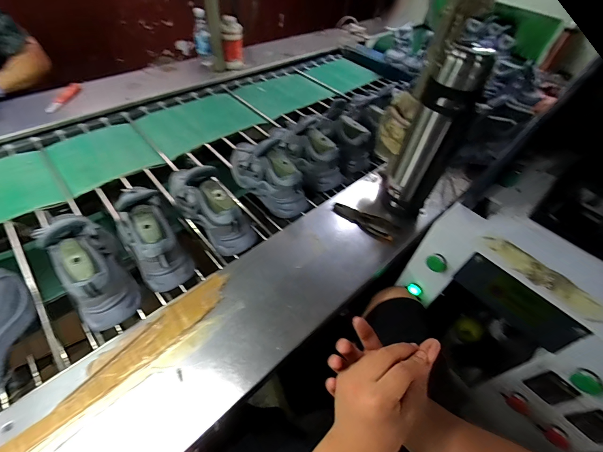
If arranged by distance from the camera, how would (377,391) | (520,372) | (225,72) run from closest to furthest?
(377,391)
(520,372)
(225,72)

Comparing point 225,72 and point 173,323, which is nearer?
point 173,323

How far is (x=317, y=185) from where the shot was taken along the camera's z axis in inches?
34.22

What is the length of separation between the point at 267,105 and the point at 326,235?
28.75 inches

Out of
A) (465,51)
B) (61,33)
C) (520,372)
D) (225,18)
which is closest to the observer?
(465,51)

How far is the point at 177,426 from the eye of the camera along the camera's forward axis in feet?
1.533

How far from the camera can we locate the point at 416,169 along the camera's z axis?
702mm

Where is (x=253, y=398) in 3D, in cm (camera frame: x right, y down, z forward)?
(-18.6, 66.3, 112.0)

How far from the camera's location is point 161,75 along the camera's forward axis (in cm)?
123.2

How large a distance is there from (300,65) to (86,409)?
1579 millimetres

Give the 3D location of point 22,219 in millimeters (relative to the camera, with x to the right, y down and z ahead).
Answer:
(-722, -17, 753)

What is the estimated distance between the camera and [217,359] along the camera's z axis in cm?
53.0

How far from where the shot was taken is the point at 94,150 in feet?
2.994

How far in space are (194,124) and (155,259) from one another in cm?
67.5

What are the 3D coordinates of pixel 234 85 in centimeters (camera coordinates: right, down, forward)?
(-29.9, -63.0, 130.5)

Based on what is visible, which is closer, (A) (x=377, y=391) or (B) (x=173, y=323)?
(A) (x=377, y=391)

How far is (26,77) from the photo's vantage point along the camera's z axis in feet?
3.699

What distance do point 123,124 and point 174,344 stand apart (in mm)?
845

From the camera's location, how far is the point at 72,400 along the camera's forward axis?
1.537ft

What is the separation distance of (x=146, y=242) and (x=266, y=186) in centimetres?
33.4

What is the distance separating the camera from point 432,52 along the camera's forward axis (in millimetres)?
601

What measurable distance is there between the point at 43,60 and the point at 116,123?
492 millimetres
